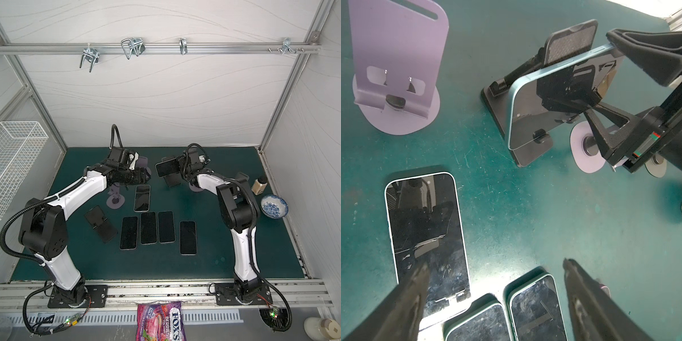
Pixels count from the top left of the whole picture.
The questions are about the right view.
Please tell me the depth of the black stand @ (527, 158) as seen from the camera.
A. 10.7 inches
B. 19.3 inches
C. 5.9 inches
A.
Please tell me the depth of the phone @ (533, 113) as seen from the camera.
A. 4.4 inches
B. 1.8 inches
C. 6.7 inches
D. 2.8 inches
C.
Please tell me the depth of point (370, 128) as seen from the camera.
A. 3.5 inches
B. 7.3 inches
B.
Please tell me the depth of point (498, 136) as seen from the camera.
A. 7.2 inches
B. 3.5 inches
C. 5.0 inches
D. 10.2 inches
D.
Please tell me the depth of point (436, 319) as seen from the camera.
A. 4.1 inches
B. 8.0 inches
B.
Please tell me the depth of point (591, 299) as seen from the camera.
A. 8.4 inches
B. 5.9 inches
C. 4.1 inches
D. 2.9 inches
D.
